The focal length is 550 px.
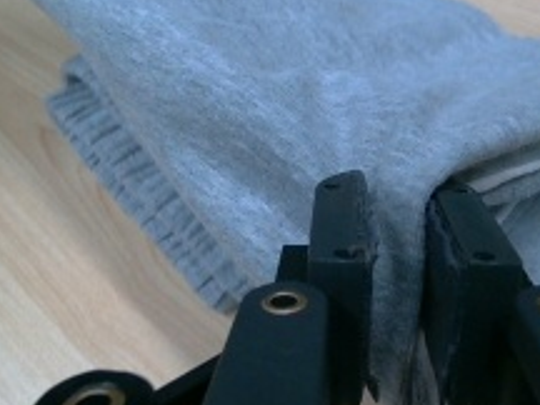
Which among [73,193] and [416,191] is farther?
[73,193]

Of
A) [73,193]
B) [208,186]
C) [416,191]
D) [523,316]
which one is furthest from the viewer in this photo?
[73,193]

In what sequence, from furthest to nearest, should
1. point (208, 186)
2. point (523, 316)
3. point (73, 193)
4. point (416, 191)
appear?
point (73, 193)
point (208, 186)
point (416, 191)
point (523, 316)

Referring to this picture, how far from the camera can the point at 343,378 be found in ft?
0.255

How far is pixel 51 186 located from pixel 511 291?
0.198 m

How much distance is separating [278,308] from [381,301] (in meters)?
0.030

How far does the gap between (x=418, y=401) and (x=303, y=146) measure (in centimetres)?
5.2

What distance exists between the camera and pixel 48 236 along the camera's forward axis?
0.700 ft

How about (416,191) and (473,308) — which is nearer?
(473,308)

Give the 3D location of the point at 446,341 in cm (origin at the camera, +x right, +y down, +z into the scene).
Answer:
(2.6, 2.1, 7.7)

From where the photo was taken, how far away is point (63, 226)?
215 millimetres

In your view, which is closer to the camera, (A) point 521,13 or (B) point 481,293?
(B) point 481,293

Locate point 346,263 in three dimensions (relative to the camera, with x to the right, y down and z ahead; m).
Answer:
(0.011, 0.008, 0.075)

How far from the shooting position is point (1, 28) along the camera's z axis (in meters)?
0.303

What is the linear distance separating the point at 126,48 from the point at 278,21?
4.4cm

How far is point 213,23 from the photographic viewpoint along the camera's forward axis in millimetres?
149

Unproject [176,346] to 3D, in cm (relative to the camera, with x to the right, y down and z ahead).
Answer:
(-2.8, 4.5, 17.5)

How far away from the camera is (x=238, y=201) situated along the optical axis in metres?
0.112

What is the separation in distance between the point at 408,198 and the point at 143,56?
7.7cm

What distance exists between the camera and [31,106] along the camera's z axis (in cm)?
26.1

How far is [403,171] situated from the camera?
9.7 cm

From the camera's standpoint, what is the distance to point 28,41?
0.959 ft
